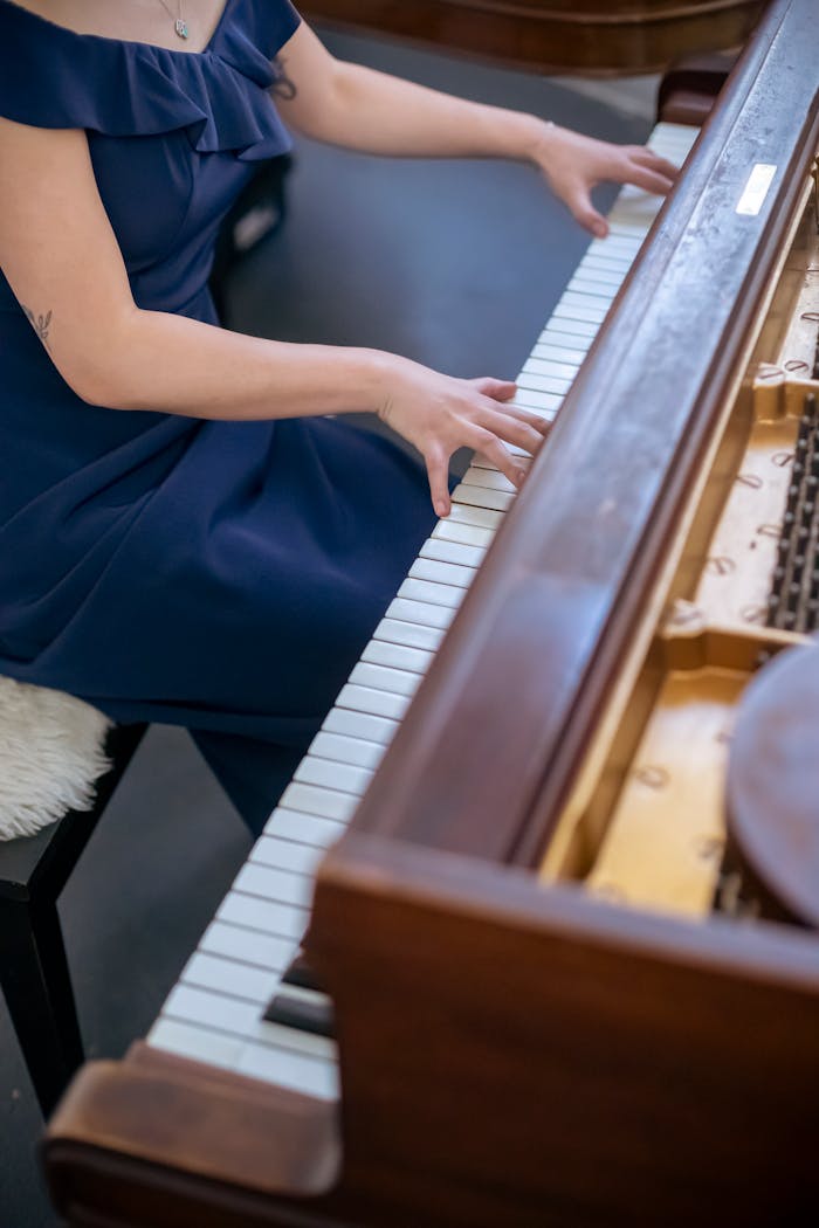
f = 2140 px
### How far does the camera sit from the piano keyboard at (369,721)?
2003 mm

